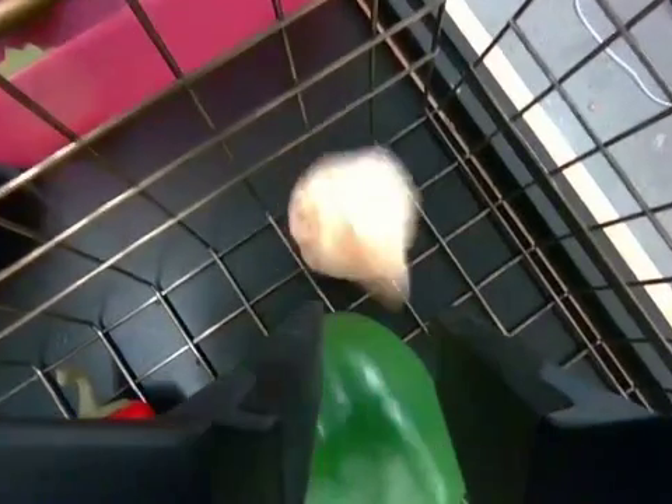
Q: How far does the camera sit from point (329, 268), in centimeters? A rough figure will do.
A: Approximately 18 cm.
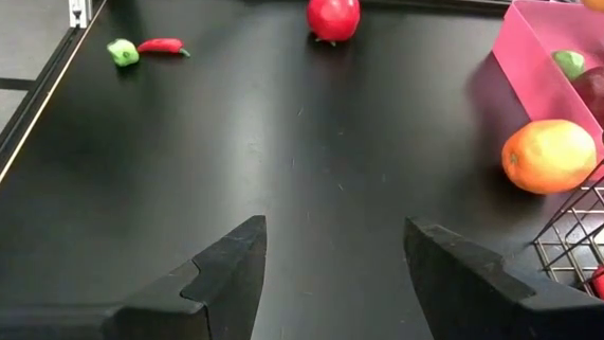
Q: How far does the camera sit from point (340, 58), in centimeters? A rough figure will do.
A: Approximately 45 cm.
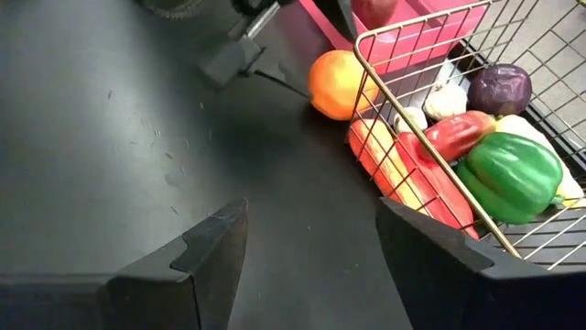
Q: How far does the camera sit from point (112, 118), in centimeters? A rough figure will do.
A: Approximately 31 cm.
